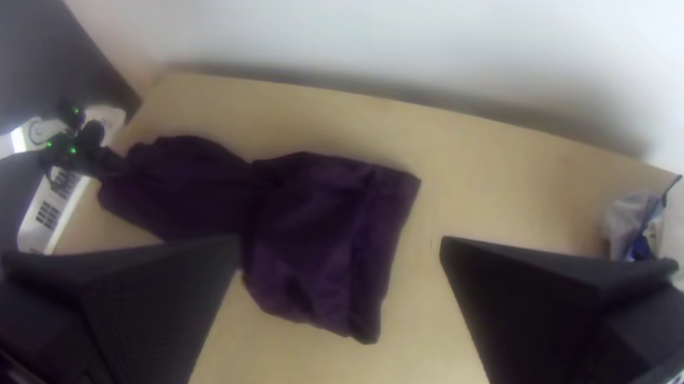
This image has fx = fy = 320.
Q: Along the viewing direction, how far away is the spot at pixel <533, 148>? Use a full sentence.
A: Relative to the camera, the spot at pixel <533, 148> sits at a depth of 39.1 cm.
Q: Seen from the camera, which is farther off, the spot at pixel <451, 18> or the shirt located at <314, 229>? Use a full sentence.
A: Looking at the spot at pixel <451, 18> and the shirt located at <314, 229>, the one further back is the spot at pixel <451, 18>.
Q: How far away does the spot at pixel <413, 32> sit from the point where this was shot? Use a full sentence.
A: The estimated depth of the spot at pixel <413, 32> from the camera is 48.2 cm.
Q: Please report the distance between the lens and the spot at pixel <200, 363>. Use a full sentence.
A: The distance between the lens and the spot at pixel <200, 363> is 35.9 cm.
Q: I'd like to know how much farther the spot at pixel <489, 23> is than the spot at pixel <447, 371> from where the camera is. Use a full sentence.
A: Relative to the spot at pixel <447, 371>, the spot at pixel <489, 23> is further back by 10.5 cm.
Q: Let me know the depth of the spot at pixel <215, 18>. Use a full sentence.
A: The camera sees the spot at pixel <215, 18> at a depth of 63.3 cm.
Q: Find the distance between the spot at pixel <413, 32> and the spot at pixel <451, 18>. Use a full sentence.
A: A straight line from the spot at pixel <413, 32> to the spot at pixel <451, 18> would be 7.7 cm long.
